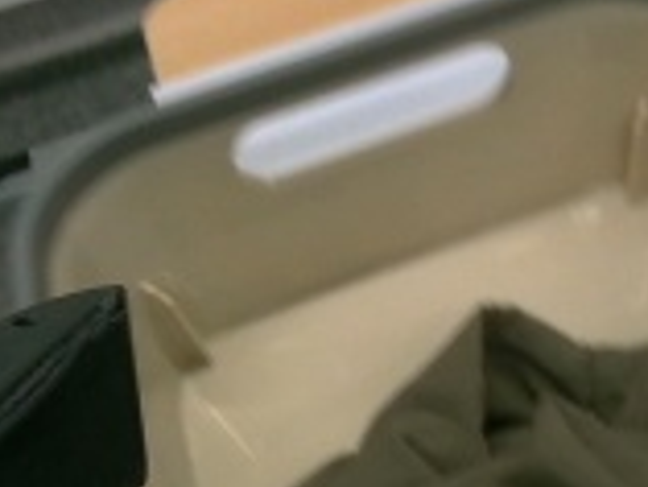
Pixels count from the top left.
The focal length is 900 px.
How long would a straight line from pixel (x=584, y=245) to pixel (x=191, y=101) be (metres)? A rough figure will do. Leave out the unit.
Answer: 0.13
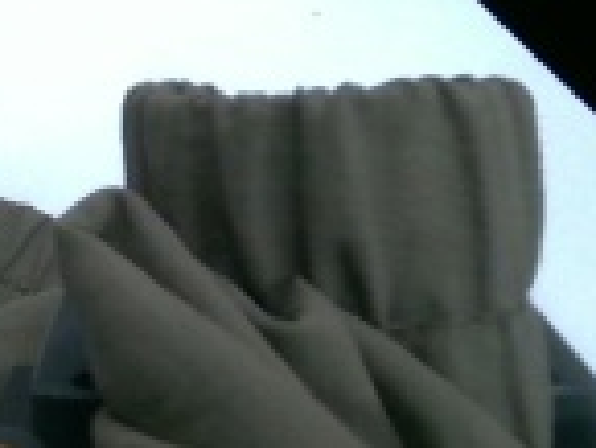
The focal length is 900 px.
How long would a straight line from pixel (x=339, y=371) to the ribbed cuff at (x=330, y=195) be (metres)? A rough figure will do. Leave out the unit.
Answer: 0.02
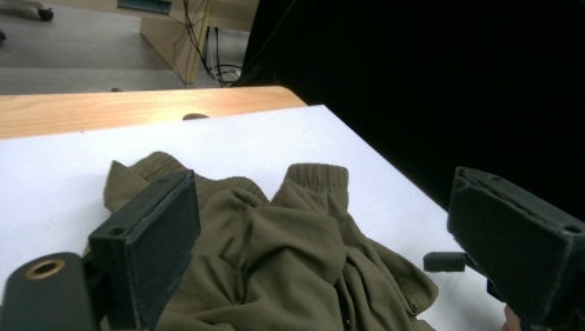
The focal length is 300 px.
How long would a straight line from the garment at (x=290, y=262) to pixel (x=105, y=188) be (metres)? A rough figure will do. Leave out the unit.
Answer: 0.16
